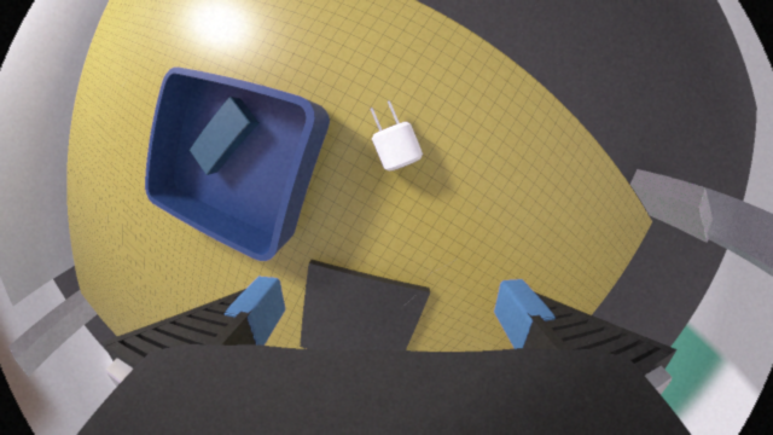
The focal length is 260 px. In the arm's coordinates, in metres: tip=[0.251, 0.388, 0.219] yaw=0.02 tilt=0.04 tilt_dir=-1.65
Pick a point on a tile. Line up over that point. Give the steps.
Tile: pixel (358, 309)
Where the gripper would land: (391, 207)
Offset right in the image ≈ -0.029 m
Offset up in the image ≈ -0.092 m
Image right, in the arm's axes = (cos(yaw), sin(yaw)) = (cos(0.02), sin(0.02)) = (1.000, 0.020)
Image up, in the arm's axes = (-sin(yaw), cos(yaw)) = (-0.020, 1.000)
Move = offset right * image right + offset up * image up = -0.029 * (1.000, 0.020) + (-0.092) * (-0.020, 1.000) = (-0.027, -0.093) m
Target = tip + move = (0.251, 0.388) + (-0.027, -0.093) = (0.224, 0.295) m
Length of the move = sqrt((-0.027)^2 + (-0.093)^2) = 0.097 m
Lined up before the move (within 0.02 m)? 0.097 >= 0.02, so no
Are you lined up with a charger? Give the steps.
Charger: pixel (396, 144)
Where the gripper would land: (391, 207)
Offset right in the image ≈ 0.003 m
Offset up in the image ≈ 0.050 m
Image right, in the arm's axes = (cos(yaw), sin(yaw)) = (cos(0.02), sin(0.02)) = (1.000, 0.020)
Image up, in the arm's axes = (-sin(yaw), cos(yaw)) = (-0.020, 1.000)
Move = offset right * image right + offset up * image up = 0.003 * (1.000, 0.020) + 0.050 * (-0.020, 1.000) = (0.002, 0.050) m
Target = tip + move = (0.251, 0.388) + (0.002, 0.050) = (0.253, 0.438) m
Length of the move = sqrt(0.002^2 + 0.050^2) = 0.050 m
Lined up (within 0.02 m)? 0.050 >= 0.02, so no
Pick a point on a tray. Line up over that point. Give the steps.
Tray: pixel (249, 170)
Where the gripper would land: (391, 207)
Offset right in the image ≈ -0.118 m
Offset up in the image ≈ 0.032 m
Image right, in the arm's axes = (cos(yaw), sin(yaw)) = (cos(0.02), sin(0.02)) = (1.000, 0.020)
Image up, in the arm's axes = (-sin(yaw), cos(yaw)) = (-0.020, 1.000)
Move = offset right * image right + offset up * image up = -0.118 * (1.000, 0.020) + 0.032 * (-0.020, 1.000) = (-0.119, 0.030) m
Target = tip + move = (0.251, 0.388) + (-0.119, 0.030) = (0.132, 0.418) m
Length of the move = sqrt((-0.119)^2 + 0.030^2) = 0.123 m
Lined up before the move (within 0.02 m)? 0.123 >= 0.02, so no
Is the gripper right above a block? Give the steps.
Block: pixel (224, 134)
Where the gripper would land: (391, 207)
Offset right in the image ≈ -0.130 m
Offset up in the image ≈ 0.065 m
Image right, in the arm's axes = (cos(yaw), sin(yaw)) = (cos(0.02), sin(0.02)) = (1.000, 0.020)
Image up, in the arm's axes = (-sin(yaw), cos(yaw)) = (-0.020, 1.000)
Move = offset right * image right + offset up * image up = -0.130 * (1.000, 0.020) + 0.065 * (-0.020, 1.000) = (-0.131, 0.062) m
Target = tip + move = (0.251, 0.388) + (-0.131, 0.062) = (0.120, 0.450) m
Length of the move = sqrt((-0.131)^2 + 0.062^2) = 0.145 m
Lined up (within 0.02 m)? 0.145 >= 0.02, so no
